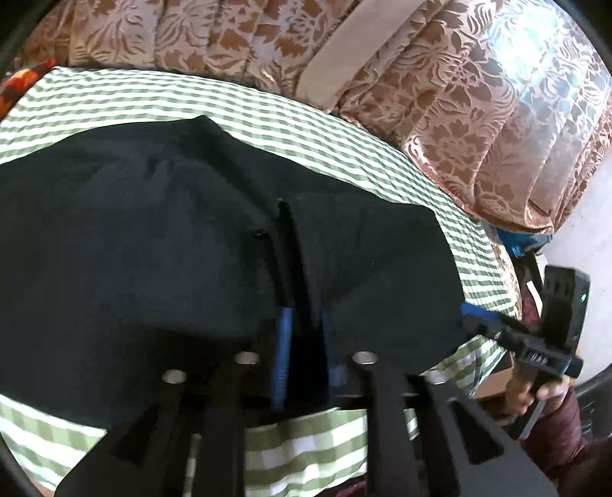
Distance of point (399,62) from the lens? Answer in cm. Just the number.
33.6
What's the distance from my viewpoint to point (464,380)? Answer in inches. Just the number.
9.1
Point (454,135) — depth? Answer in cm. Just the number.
45.4
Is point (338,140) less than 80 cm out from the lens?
yes
